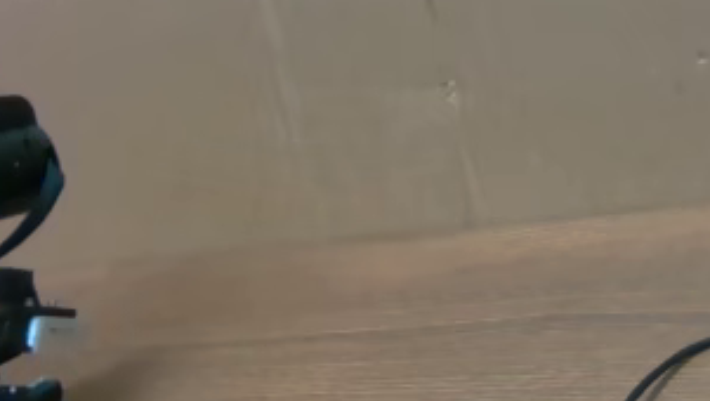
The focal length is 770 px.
[request] depth from camera for the point at (548, 267)
A rough figure will do. Reply in plain English.
[reply] The camera is 0.54 metres from the point at (548, 267).
[request] Tell me the distance from the camera to the point at (281, 133). A rough figure will do. Reply in plain English.
[reply] 0.68 metres from the camera.
[request] Which one's nearer, the point at (411, 362) or the point at (71, 71)? Reply in plain English.
[reply] the point at (411, 362)
[request] Which is at less depth: the point at (409, 362) or the point at (149, 310)? Reply in plain English.
[reply] The nearer one is the point at (409, 362).
[request] What is the true 3D distance from the point at (71, 71) to the point at (409, 362)? A rough figure will do. Reply in plain English.
[reply] Approximately 0.44 metres.
